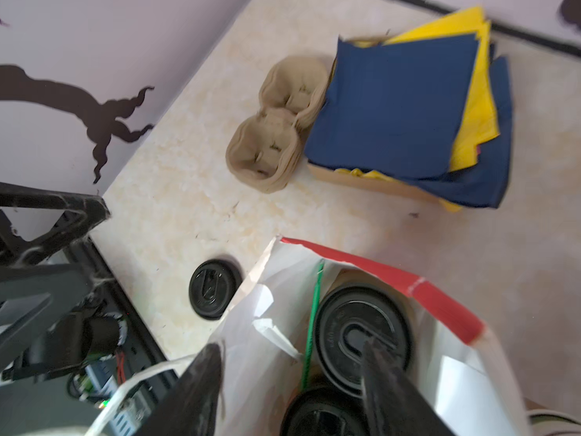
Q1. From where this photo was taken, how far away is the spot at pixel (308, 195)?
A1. Its depth is about 43.1 cm.

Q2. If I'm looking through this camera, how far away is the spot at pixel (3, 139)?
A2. Close to 46.2 cm.

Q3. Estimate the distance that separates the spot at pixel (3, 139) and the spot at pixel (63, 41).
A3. Somewhere around 19.6 cm.

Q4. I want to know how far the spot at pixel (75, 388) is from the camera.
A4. Its depth is about 47.0 cm.

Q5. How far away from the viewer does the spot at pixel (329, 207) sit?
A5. 41.6 cm from the camera.

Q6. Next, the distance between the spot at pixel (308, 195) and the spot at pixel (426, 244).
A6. My estimate is 18.4 cm.

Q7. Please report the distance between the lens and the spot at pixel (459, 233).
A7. It's roughly 35.3 cm from the lens.

